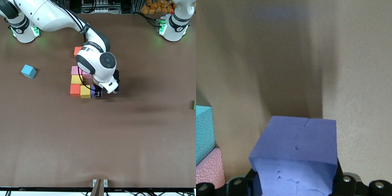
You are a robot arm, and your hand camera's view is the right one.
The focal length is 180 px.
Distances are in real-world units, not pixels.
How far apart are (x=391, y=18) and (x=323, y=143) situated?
160mm

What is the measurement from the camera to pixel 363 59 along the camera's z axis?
0.658 feet

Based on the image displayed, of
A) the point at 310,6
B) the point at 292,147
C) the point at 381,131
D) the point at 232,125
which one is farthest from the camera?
the point at 232,125

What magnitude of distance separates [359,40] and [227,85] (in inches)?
6.68

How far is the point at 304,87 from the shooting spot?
21.8cm

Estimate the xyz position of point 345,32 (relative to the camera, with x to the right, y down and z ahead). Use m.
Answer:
(0.059, -0.075, 0.195)

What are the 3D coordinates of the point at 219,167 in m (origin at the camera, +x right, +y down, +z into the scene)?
(-0.104, 0.099, 0.258)

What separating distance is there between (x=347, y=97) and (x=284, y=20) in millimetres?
118

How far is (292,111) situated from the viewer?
229 millimetres

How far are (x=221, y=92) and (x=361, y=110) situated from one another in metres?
0.180

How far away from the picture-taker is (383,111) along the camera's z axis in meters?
0.215

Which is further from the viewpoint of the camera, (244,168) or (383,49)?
(244,168)

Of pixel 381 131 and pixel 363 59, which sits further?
pixel 381 131

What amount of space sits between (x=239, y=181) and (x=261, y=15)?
0.169 m

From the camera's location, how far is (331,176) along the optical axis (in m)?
0.117

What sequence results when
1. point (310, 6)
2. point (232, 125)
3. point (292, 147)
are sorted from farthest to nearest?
point (232, 125)
point (310, 6)
point (292, 147)

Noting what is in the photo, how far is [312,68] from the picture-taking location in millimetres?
211

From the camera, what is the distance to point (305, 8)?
0.635 ft

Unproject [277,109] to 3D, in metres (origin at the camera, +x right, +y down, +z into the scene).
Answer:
(-0.021, 0.015, 0.230)

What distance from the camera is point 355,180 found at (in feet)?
0.360

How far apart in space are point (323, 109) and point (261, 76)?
88 mm

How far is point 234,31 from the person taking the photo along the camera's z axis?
0.210 m

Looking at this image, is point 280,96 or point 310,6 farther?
point 280,96
